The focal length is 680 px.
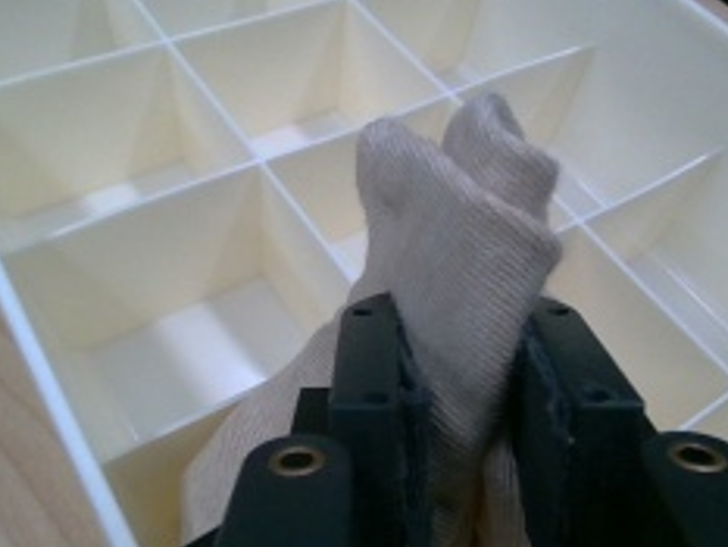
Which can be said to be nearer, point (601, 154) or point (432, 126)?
point (432, 126)

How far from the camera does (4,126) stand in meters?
0.197

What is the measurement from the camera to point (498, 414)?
90 millimetres

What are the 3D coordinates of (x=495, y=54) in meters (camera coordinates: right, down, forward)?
(0.051, -0.084, 0.263)

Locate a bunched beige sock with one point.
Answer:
[454,264]

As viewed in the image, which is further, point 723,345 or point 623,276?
point 723,345

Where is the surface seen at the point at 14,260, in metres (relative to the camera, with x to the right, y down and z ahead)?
(-0.078, -0.003, 0.155)

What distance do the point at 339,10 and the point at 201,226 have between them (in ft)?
0.310

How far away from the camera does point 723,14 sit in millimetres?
344

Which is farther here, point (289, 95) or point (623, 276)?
point (289, 95)

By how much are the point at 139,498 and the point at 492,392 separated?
0.275 ft

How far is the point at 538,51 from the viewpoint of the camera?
0.806ft

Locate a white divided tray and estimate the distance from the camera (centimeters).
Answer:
(1,289), 11.4 centimeters

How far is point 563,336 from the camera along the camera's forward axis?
86mm

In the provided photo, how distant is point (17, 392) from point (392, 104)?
0.475 feet

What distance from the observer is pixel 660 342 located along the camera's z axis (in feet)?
0.542

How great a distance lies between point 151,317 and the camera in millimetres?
200

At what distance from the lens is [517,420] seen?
0.287 feet

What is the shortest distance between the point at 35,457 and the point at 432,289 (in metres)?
0.135
